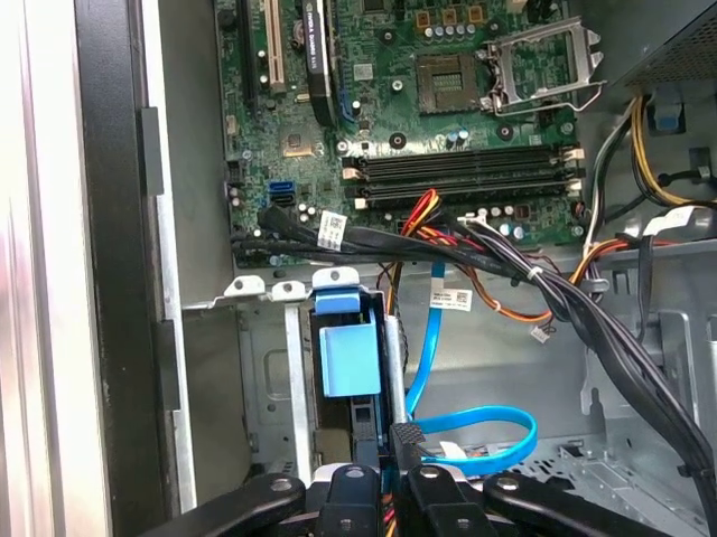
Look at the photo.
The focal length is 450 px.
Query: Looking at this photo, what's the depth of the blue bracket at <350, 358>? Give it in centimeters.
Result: 16.7
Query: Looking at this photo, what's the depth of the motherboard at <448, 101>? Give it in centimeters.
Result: 30.7
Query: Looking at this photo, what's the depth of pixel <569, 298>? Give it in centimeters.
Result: 23.8
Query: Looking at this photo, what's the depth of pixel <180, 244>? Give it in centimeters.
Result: 21.5
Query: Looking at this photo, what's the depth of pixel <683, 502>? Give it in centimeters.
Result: 23.6
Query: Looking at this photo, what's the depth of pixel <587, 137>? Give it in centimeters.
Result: 31.6
